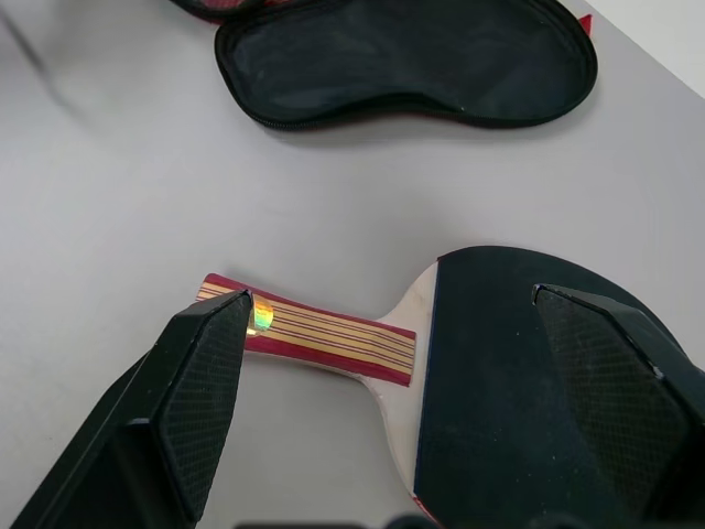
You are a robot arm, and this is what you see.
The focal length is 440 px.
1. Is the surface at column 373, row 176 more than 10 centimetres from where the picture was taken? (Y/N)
Y
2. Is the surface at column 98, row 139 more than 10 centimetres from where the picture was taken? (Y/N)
Y
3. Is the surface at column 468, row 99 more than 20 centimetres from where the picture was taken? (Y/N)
Y
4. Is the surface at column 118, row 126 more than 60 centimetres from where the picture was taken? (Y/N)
N
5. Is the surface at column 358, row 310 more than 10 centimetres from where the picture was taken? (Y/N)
Y
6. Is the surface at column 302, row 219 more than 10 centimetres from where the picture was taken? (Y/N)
Y
